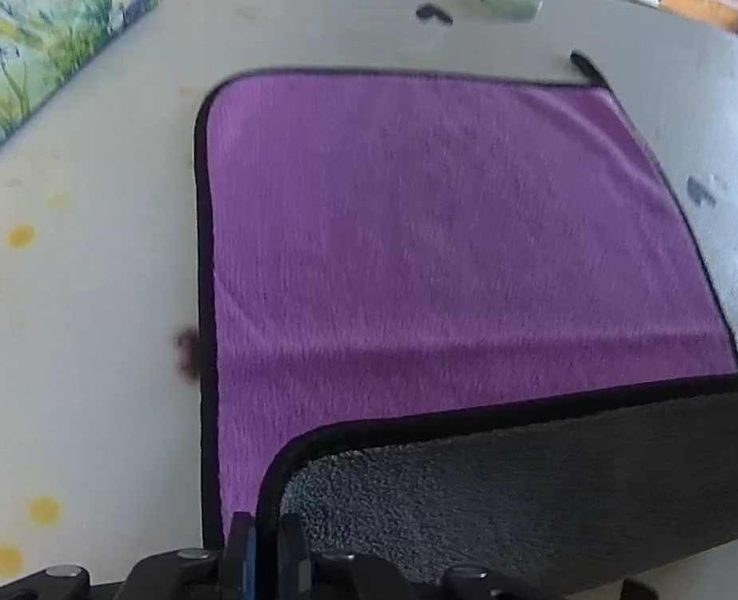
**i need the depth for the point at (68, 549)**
approximately 7.6 inches

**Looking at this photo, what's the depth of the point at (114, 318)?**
approximately 9.7 inches

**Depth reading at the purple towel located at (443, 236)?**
approximately 11.6 inches

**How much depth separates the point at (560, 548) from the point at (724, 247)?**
approximately 6.6 inches

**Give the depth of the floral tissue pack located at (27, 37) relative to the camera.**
approximately 10.1 inches

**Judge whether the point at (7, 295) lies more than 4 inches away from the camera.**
yes

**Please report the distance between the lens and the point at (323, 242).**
approximately 11.0 inches

